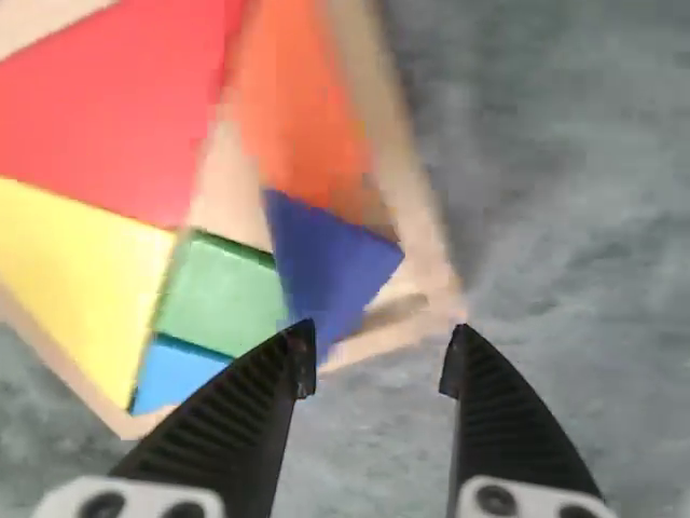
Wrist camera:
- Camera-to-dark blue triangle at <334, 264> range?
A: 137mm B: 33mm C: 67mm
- A: 137mm
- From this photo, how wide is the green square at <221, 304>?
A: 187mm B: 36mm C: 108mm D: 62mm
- B: 36mm
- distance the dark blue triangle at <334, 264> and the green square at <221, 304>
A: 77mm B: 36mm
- B: 36mm
